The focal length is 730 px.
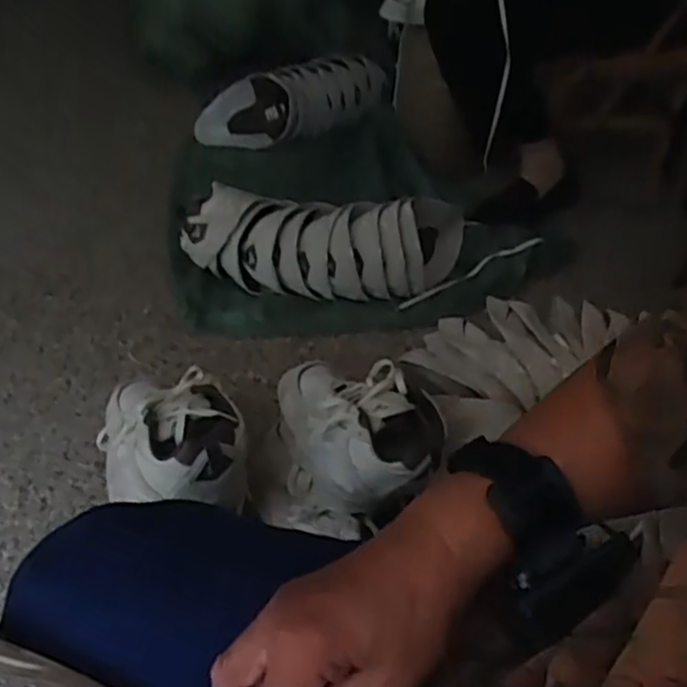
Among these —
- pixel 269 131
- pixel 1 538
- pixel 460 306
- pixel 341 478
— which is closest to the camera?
pixel 341 478

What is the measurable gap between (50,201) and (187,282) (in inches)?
16.28

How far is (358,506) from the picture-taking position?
2.570ft

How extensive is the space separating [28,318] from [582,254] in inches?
38.47

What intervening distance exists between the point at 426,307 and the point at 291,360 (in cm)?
24.0

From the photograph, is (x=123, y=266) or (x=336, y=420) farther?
(x=123, y=266)

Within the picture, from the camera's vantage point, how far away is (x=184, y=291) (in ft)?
4.057

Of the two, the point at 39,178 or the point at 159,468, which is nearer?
the point at 159,468

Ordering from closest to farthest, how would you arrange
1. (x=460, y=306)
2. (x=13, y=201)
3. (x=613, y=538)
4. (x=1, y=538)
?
(x=613, y=538) < (x=1, y=538) < (x=460, y=306) < (x=13, y=201)

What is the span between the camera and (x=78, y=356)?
3.816 feet

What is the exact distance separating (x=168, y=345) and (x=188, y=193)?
0.909 ft

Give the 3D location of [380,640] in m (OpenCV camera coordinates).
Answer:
(0.015, 0.123, 0.301)

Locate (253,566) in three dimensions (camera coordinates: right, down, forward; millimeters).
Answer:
(-59, 145, 475)

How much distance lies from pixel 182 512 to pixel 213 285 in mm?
806

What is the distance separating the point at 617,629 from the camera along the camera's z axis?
0.258 meters

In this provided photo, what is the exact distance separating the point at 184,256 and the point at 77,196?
0.352 metres

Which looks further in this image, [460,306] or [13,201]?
[13,201]

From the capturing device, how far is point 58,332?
47.13 inches

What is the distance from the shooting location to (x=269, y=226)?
3.915ft

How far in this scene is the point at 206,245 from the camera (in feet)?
4.026

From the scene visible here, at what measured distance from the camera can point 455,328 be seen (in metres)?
1.016

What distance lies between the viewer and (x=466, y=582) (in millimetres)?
314

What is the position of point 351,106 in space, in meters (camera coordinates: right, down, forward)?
(0.018, -0.547, 1.682)
